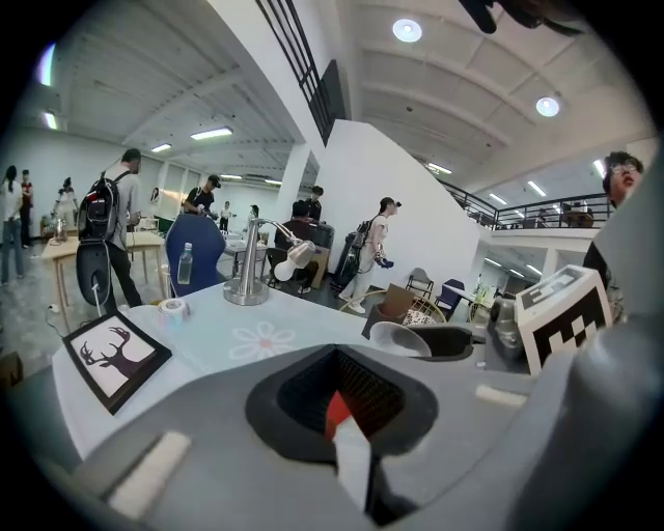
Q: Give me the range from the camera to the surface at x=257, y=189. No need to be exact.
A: approximately 419 centimetres
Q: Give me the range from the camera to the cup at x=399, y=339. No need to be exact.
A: approximately 18 centimetres
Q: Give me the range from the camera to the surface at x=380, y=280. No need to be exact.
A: approximately 303 centimetres
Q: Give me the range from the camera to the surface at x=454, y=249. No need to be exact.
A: approximately 276 centimetres
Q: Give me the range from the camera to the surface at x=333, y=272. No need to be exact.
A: approximately 313 centimetres
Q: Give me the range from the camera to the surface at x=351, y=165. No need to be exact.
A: approximately 279 centimetres
